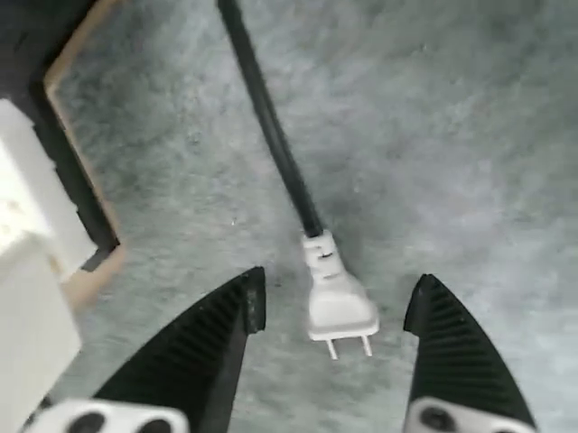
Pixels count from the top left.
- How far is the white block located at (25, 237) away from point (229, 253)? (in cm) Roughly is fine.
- 6 cm
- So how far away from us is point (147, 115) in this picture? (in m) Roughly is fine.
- 0.12 m
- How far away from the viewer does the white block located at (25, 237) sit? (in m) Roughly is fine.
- 0.12 m
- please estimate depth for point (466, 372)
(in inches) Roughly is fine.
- 3 in
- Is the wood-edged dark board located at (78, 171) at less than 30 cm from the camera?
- yep
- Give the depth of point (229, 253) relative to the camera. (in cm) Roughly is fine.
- 14 cm
